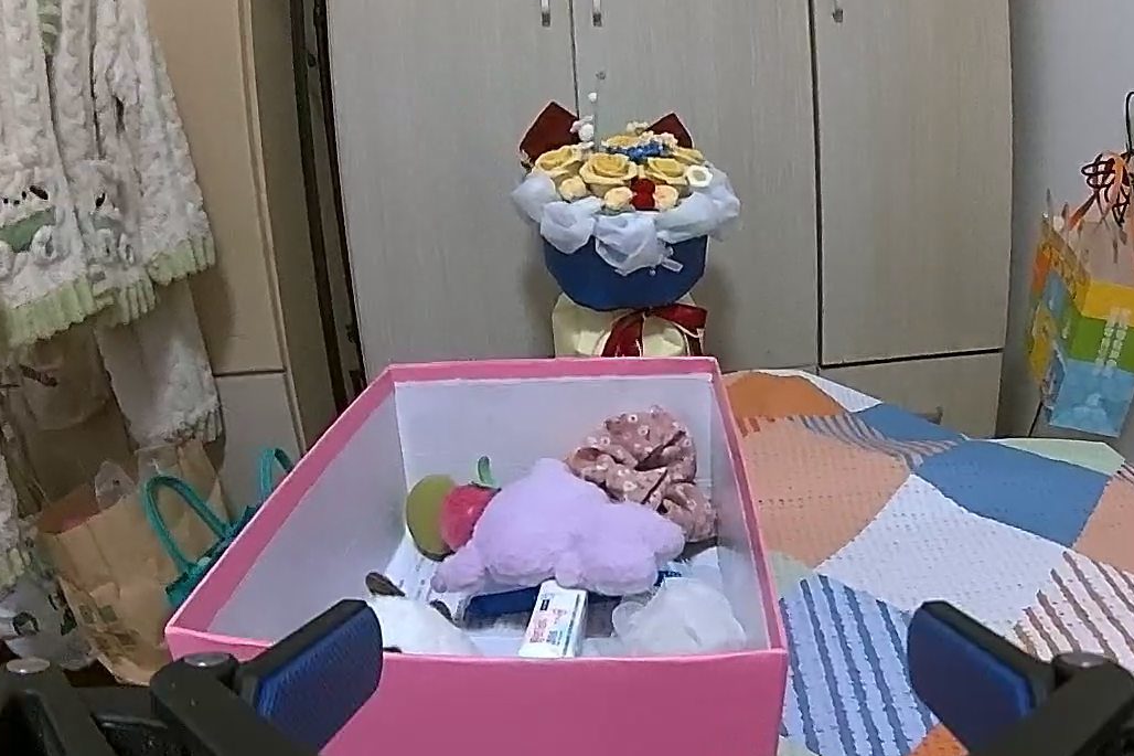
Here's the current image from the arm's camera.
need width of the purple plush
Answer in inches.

4.0 inches

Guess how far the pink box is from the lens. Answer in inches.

9.5 inches

